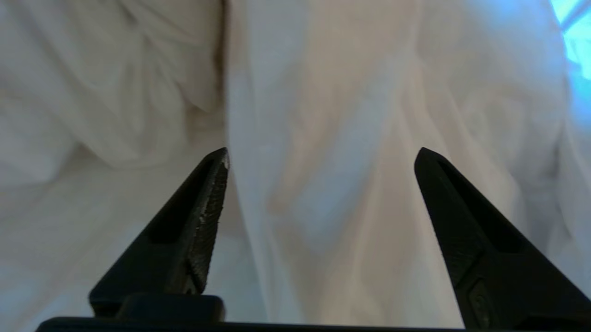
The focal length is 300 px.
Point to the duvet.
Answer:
[322, 83]

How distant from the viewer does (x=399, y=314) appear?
238mm

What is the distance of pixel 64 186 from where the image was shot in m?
0.215

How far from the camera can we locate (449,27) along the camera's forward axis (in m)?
0.269

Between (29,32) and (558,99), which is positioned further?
(558,99)

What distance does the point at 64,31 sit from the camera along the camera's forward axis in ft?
0.547

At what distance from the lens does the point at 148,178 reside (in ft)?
0.769

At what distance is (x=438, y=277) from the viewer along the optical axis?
239mm

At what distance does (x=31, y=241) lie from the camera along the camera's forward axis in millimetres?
202

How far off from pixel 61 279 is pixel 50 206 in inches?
2.00

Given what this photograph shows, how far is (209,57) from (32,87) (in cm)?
10.7

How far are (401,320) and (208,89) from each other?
0.790 ft

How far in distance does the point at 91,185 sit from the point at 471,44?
13.25 inches

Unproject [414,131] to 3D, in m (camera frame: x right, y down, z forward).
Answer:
(0.101, -0.033, 0.253)

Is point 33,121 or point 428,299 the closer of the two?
point 33,121

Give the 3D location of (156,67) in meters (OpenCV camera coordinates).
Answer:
(-0.094, -0.071, 0.206)

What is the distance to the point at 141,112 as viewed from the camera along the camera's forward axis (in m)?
0.224
